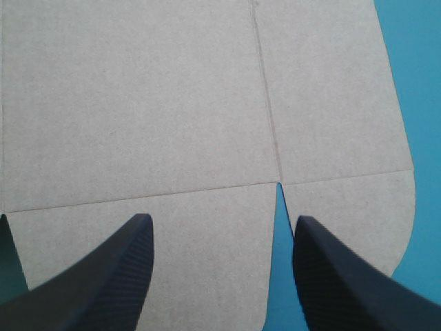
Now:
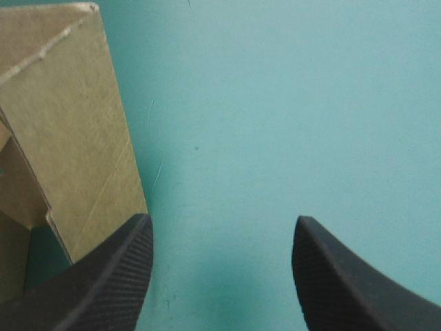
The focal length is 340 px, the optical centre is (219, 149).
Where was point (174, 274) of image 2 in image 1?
[170, 220]
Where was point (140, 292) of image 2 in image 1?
on the gripper
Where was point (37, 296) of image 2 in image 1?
on the gripper
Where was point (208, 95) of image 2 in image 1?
[218, 11]
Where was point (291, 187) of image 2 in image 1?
[314, 127]
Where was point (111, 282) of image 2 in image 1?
on the gripper
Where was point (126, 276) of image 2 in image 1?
on the gripper
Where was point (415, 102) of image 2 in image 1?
out of view
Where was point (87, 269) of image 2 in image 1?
on the gripper
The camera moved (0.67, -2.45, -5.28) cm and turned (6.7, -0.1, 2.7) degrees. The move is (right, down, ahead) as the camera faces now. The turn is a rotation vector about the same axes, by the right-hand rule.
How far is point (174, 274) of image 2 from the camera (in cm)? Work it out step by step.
Same point in image 1: (170, 220)
Lens distortion: small
With the camera's turn undone = (170, 220) rotated by (-6.7, 0.1, -2.7) degrees = (173, 265)
Disparity in y = 265 - 274 = -9 px, too small to triangulate
Depth by eye: about 28.2 cm
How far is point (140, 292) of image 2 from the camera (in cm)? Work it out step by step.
Same point in image 1: it moves with the camera, so can't triangulate
Depth by eye: about 10.6 cm
